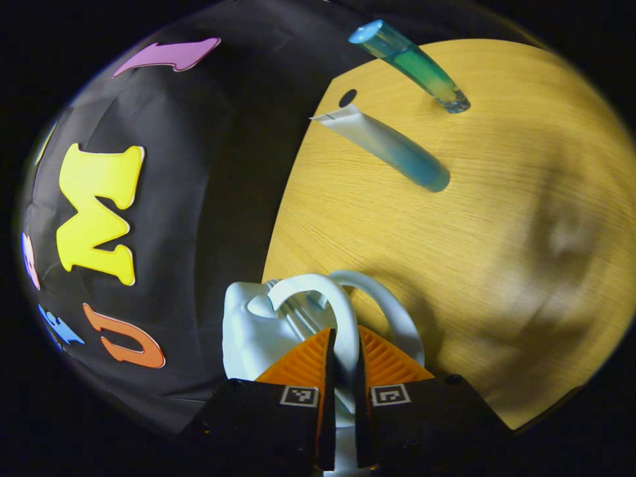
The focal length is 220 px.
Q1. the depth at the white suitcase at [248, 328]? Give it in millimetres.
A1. The camera is separated from the white suitcase at [248, 328] by 145 mm.

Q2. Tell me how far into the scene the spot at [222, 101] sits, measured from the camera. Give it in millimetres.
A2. The distance between the lens and the spot at [222, 101] is 354 mm.

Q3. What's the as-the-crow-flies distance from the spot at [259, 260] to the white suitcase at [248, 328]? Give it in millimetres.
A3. Between the spot at [259, 260] and the white suitcase at [248, 328], the distance is 414 mm.

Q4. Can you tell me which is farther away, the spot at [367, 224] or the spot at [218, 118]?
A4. When the spot at [367, 224] and the spot at [218, 118] are compared by camera distance, the farther is the spot at [218, 118].

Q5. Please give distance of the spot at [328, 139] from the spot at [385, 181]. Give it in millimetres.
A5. Straight-line distance, the spot at [328, 139] to the spot at [385, 181]: 200 mm.

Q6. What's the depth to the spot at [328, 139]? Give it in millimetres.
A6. Measured from the camera, the spot at [328, 139] is 356 mm away.

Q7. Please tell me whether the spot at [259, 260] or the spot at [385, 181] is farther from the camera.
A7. Comparing the spot at [385, 181] and the spot at [259, 260], the more distant object is the spot at [259, 260].

